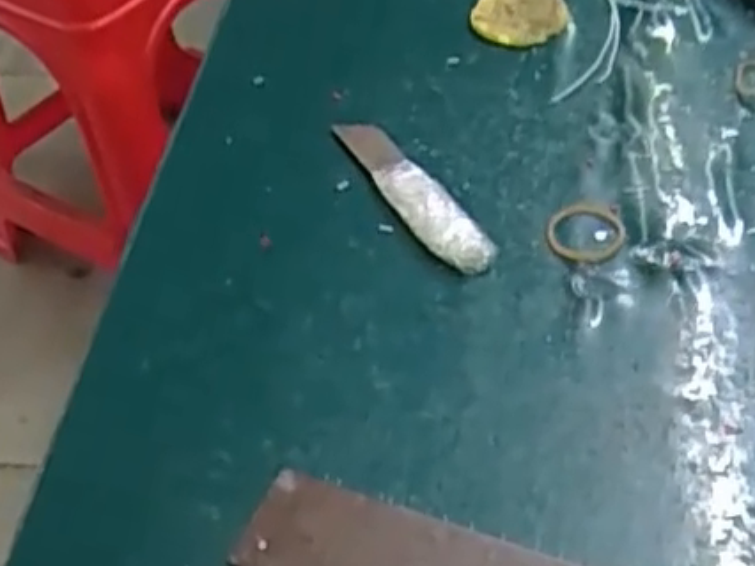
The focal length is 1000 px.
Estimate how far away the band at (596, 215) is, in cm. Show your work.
Endpoints: (544, 233), (626, 234)
Physical size ≈ 3.1 cm
Size in pixels = √((626 − 544)² + (234 − 233)²) = 82 px
Distance = focal length × physical size / size in pixels = 1000 × 3.1 / 82 = 37.8 cm
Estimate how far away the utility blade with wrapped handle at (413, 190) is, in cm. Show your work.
Endpoints: (349, 124), (483, 272)
Physical size ≈ 8.0 cm
Size in pixels = √((483 − 349)² + (272 − 124)²) = 200 px
Distance = focal length × physical size / size in pixels = 1000 × 8.0 / 200 = 40.0 cm
